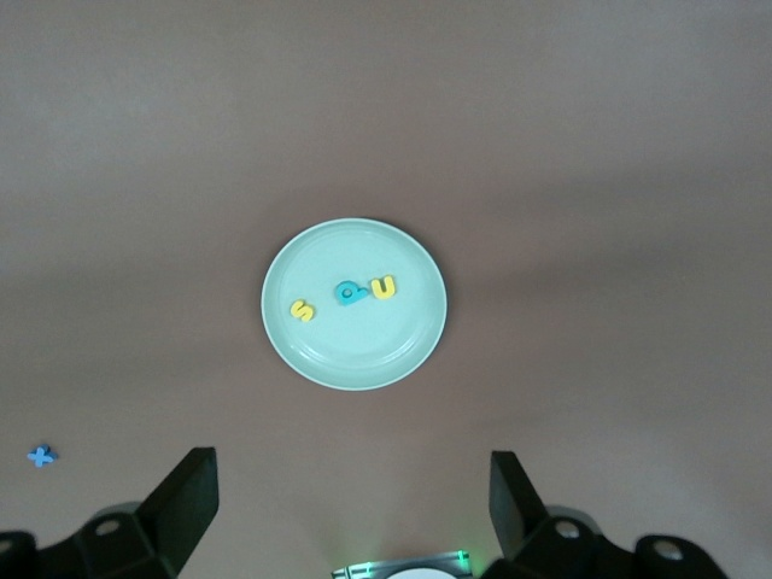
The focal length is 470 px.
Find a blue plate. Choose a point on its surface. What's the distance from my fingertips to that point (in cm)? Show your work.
Where the fingertips would meet: pixel (358, 461), depth: about 16.4 cm
Blue plate: pixel (355, 300), depth: about 51.2 cm
Forward = object depth - fingertip depth = 51.2 - 16.4 = 34.8 cm
Right of the fingertips: about -2.6 cm
Down from the fingertips: about -4.9 cm
Straight-line distance = sqrt(forward^2 + right^2 + down^2) = sqrt(34.8^2 + (-2.6)^2 + (-4.9)^2) = 35.2 cm
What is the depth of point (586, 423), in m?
0.584
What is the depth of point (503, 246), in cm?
50.6
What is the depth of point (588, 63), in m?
0.446
